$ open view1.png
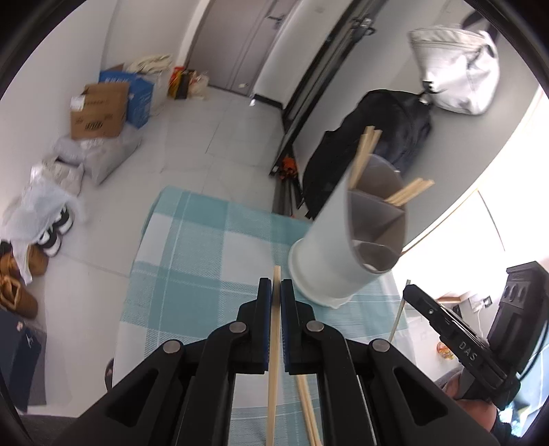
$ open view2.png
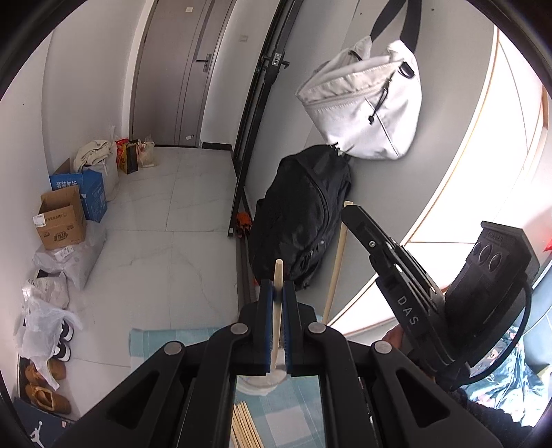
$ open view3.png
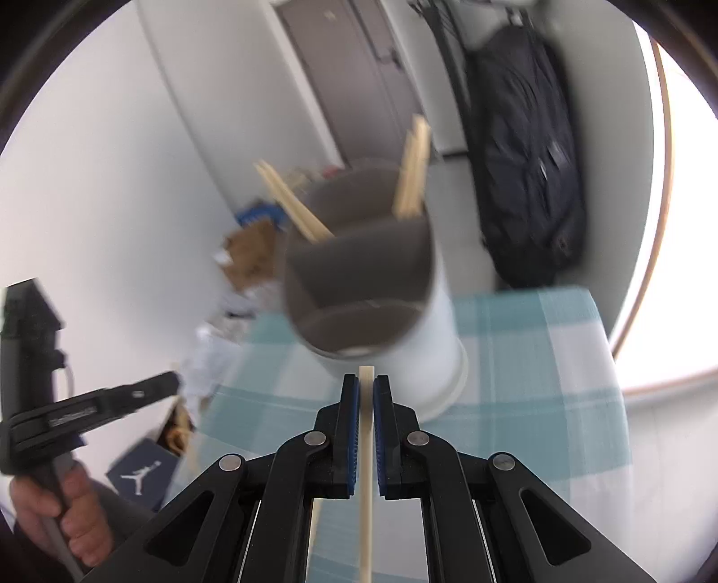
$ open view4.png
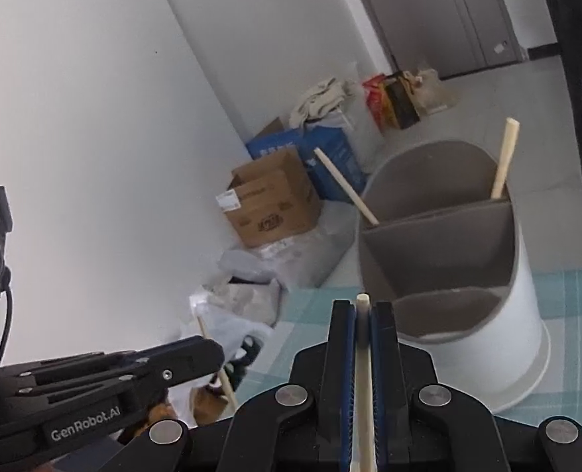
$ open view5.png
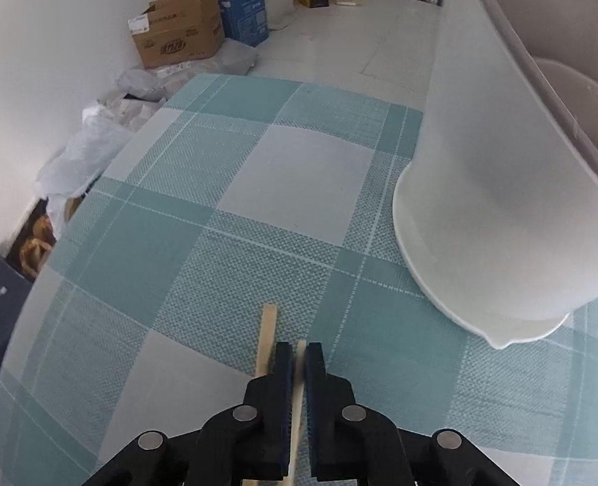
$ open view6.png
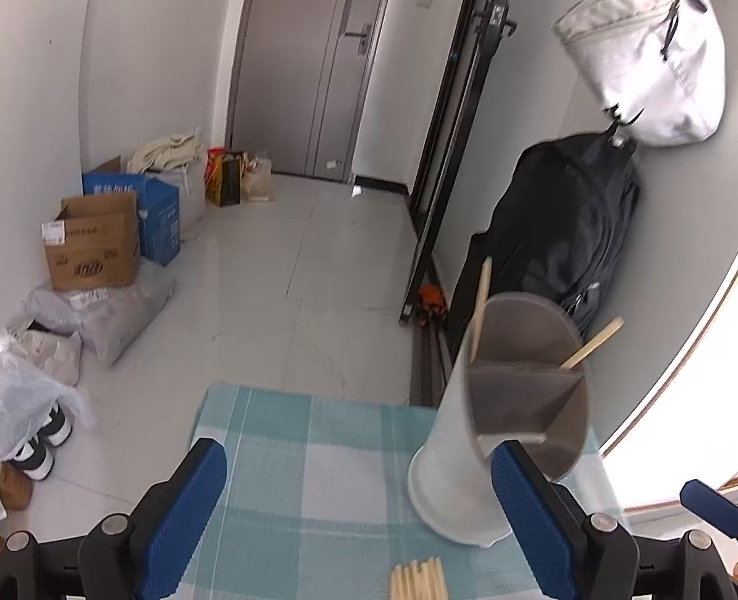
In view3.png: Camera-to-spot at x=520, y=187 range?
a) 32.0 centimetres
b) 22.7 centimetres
a
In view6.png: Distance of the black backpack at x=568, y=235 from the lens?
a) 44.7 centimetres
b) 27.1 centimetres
a
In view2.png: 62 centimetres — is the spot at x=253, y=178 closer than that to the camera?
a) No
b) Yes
a
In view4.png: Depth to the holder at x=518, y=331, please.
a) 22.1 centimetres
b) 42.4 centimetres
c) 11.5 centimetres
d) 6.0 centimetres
a
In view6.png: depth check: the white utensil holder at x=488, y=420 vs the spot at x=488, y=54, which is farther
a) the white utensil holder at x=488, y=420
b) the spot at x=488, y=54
b
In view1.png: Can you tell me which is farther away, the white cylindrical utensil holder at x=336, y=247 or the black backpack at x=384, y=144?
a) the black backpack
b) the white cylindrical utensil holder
a
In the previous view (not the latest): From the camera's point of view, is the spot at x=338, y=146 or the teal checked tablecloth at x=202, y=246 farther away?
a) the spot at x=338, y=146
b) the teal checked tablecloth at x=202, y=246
a
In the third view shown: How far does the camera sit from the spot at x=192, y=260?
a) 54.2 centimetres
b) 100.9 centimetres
b
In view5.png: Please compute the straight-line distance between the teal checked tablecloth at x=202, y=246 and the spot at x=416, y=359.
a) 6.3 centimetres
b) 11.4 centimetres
b
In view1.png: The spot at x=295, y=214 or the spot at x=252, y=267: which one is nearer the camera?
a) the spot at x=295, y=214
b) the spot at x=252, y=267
b
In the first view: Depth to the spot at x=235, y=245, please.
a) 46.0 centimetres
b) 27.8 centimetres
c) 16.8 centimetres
b
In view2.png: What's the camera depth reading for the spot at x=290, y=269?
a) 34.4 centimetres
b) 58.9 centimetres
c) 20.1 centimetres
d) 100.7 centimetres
b
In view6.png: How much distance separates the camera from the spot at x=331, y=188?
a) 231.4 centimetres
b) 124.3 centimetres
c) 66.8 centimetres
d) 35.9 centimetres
a
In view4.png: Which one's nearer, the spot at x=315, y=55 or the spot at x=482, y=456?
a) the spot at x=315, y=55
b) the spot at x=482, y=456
b
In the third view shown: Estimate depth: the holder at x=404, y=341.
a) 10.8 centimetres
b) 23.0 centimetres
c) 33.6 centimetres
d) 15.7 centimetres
d
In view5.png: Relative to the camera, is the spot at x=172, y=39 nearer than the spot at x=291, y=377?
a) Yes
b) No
b
